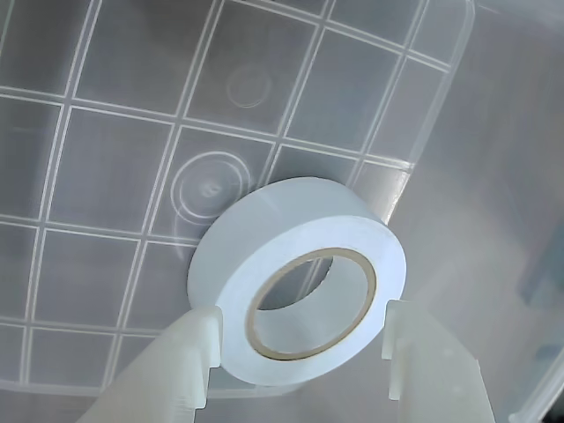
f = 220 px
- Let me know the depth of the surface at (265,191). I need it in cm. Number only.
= 21.0
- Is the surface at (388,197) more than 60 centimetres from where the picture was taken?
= no
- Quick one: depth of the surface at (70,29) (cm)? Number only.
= 15.6
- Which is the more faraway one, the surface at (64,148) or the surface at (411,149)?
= surface at (411,149)
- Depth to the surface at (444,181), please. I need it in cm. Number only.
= 26.2
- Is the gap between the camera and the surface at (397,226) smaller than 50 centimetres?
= yes
